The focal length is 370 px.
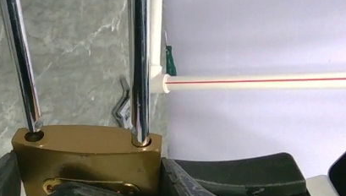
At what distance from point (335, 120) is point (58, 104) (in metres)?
0.49

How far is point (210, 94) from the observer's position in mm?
792

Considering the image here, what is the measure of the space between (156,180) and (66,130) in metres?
0.04

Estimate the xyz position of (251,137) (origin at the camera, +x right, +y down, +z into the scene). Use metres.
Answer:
(0.152, 0.080, 0.762)

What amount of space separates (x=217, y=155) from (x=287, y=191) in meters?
0.61

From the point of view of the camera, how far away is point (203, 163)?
185 mm

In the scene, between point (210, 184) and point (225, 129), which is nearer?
point (210, 184)

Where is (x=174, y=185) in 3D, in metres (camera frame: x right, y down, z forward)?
(0.000, 0.027, 0.113)

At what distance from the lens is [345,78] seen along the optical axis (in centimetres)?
53.9

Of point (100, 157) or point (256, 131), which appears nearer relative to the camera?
point (100, 157)

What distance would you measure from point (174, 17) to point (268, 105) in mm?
270

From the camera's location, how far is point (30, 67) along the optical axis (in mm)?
118

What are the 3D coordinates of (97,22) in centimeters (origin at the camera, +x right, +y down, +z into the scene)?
(-11.3, -11.3, 54.2)

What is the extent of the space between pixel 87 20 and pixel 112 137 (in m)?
0.42

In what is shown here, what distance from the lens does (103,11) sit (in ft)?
1.82

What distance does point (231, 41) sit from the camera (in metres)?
0.77

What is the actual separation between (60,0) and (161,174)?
0.39 m

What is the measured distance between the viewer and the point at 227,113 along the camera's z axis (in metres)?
0.78

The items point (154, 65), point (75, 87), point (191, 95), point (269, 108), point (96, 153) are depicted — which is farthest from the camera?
point (191, 95)

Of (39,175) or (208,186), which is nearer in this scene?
(39,175)

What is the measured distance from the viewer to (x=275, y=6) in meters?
0.73

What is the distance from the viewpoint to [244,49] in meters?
0.76

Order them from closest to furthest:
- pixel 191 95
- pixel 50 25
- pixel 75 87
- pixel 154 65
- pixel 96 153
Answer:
pixel 96 153, pixel 50 25, pixel 75 87, pixel 154 65, pixel 191 95
